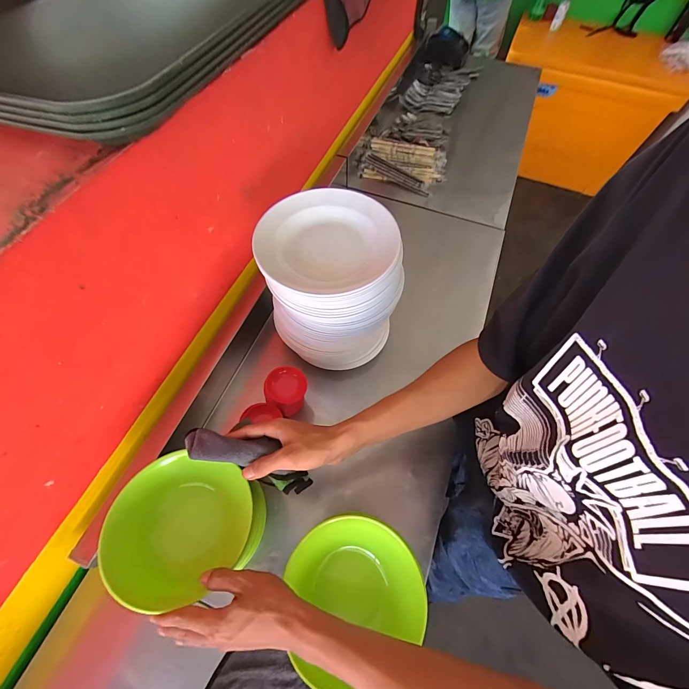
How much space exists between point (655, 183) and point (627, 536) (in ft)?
0.80

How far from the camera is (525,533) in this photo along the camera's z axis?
0.38 m

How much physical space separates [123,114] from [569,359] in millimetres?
479

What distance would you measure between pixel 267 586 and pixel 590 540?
0.31 meters

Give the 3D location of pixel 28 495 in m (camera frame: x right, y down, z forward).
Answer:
(-0.384, 0.183, 0.383)

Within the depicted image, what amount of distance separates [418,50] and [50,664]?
1998 mm

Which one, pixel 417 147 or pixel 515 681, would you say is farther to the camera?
pixel 417 147

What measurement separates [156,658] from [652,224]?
76.6cm

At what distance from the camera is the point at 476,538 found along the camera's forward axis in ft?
1.82

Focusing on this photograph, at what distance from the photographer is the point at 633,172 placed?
0.24 metres

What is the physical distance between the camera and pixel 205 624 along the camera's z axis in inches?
12.46

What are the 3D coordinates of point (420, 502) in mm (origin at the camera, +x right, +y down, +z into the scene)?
(178, 368, 738)

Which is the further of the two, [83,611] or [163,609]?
[83,611]

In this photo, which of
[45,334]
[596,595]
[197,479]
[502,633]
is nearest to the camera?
[596,595]

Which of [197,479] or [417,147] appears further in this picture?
[417,147]

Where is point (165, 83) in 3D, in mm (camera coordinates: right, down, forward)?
(-189, -274, 332)

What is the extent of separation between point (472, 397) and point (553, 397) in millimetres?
123

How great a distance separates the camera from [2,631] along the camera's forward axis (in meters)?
0.41

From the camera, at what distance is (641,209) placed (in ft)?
0.70

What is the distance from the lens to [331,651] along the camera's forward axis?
284mm

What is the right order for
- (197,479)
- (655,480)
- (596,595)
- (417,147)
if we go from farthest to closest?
(417,147) → (197,479) → (596,595) → (655,480)

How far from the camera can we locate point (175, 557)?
392mm

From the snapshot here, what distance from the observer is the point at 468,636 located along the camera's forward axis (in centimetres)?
113.7
